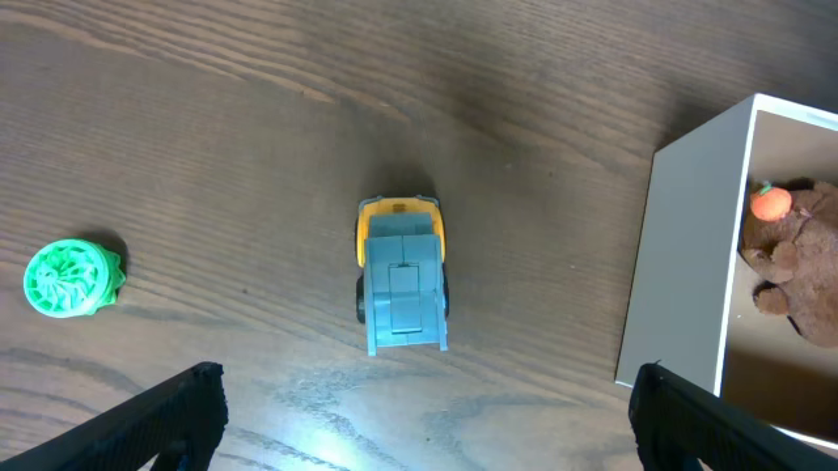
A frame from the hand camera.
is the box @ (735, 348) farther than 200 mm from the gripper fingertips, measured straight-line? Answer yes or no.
Yes.

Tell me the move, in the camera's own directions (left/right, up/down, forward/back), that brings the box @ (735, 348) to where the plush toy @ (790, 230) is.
6 mm right, 89 mm up, 41 mm back.

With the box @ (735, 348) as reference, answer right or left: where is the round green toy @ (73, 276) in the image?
Left.

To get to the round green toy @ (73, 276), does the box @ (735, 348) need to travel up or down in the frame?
Up.

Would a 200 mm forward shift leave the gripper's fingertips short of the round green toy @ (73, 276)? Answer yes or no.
No.

